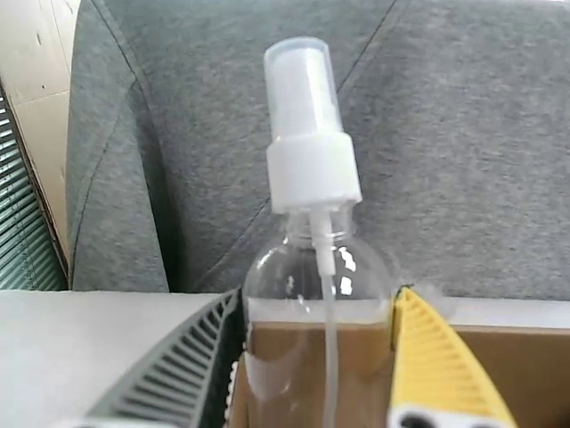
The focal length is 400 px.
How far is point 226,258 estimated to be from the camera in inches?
10.89

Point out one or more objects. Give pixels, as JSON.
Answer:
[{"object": "clear bottle", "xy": [304, 268]}]

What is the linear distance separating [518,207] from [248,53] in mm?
194

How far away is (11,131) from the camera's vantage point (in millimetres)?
866

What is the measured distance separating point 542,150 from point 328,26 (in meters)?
0.149

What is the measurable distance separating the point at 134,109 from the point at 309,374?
0.202 metres

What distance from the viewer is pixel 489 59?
229 mm

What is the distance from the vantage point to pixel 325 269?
0.100m

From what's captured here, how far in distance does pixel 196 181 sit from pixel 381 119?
4.88 inches

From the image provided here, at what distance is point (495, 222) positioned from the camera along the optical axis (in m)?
0.261

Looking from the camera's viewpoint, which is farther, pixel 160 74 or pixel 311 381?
pixel 160 74

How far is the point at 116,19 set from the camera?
0.743ft

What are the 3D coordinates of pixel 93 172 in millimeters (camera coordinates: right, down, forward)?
(-115, -26, 241)

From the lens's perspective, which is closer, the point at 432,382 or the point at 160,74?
the point at 432,382

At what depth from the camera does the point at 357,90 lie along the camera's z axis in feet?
0.781

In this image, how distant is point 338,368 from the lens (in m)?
0.101

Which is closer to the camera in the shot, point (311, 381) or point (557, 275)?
point (311, 381)

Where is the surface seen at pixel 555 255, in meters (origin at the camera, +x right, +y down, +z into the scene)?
(0.172, 0.025, 0.257)
